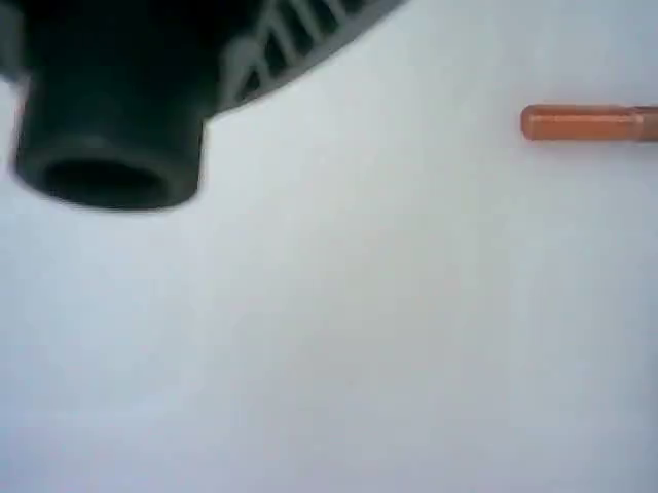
20 cm — is pixel 593,95 closer than that to the camera? (Y/N) N
